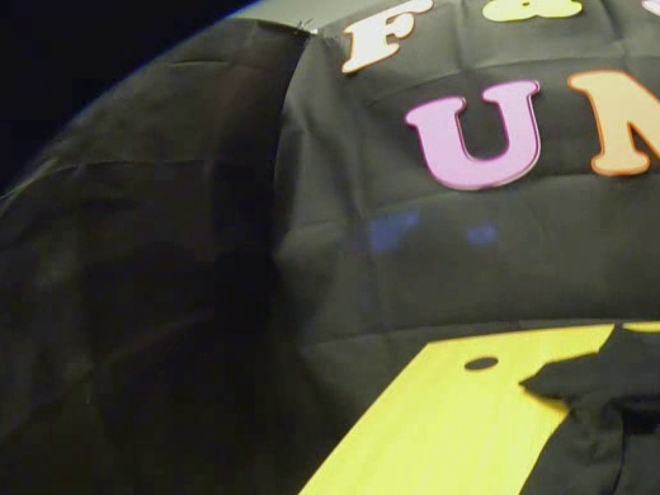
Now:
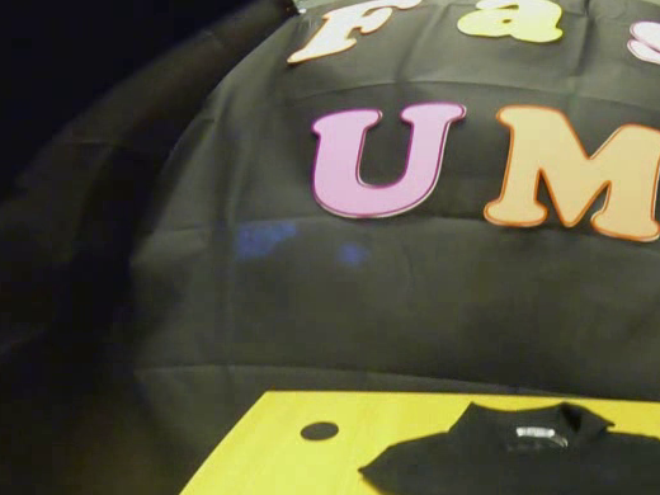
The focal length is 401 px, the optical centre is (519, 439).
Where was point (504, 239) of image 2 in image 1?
[619, 187]
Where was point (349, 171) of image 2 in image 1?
[457, 151]
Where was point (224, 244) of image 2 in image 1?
[361, 230]
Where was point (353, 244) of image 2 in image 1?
[482, 211]
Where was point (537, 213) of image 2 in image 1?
[641, 161]
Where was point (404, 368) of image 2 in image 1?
[555, 315]
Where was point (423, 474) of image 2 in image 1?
[575, 374]
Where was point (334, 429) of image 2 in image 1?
[494, 361]
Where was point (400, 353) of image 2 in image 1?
[548, 302]
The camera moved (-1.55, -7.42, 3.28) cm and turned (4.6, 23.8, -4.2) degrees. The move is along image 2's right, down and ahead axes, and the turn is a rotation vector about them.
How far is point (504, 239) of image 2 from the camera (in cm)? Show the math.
In image 1: (619, 187)
Lens distortion: too large to triangulate
Depth by eye: about 64.0 cm
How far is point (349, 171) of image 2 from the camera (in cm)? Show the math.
In image 1: (457, 151)
Lens distortion: too large to triangulate
Depth by eye: about 53.0 cm
